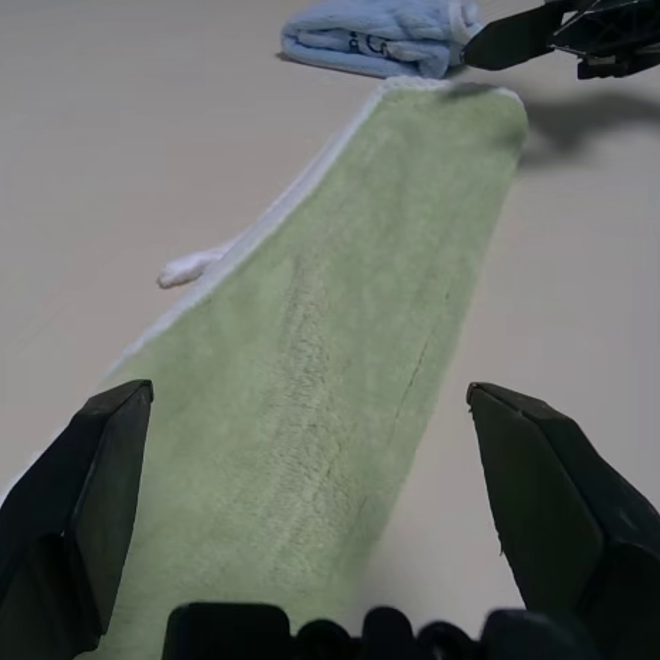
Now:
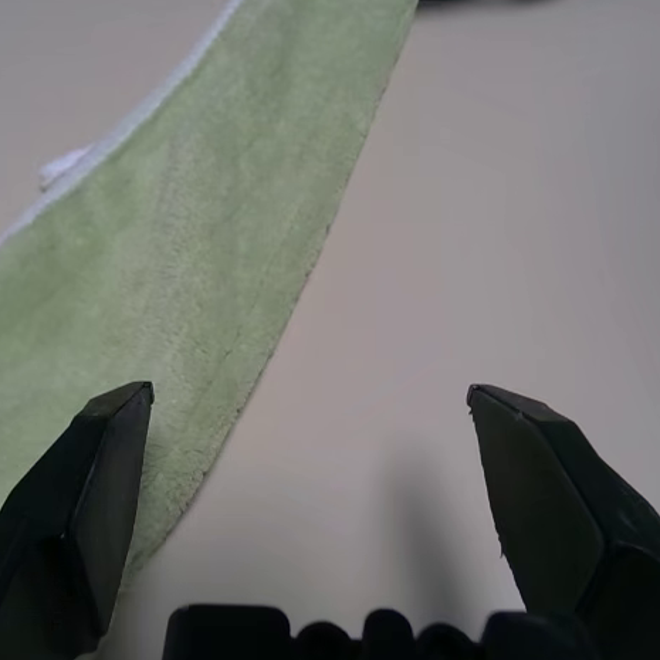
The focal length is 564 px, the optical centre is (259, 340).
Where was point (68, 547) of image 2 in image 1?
on the gripper
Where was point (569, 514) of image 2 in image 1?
on the gripper
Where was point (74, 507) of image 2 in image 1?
on the gripper
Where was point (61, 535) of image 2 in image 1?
on the gripper
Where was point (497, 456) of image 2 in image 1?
on the gripper
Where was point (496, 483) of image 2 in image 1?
on the gripper
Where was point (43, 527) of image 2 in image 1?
on the gripper
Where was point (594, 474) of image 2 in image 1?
on the gripper
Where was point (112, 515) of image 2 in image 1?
on the gripper
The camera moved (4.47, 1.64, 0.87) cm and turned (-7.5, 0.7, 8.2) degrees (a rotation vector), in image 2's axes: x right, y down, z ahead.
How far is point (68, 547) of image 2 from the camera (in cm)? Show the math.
In image 1: it moves with the camera, so can't triangulate
Depth by eye ≈ 7.4 cm
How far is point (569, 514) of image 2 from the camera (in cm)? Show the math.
In image 1: it moves with the camera, so can't triangulate
Depth by eye ≈ 8.0 cm
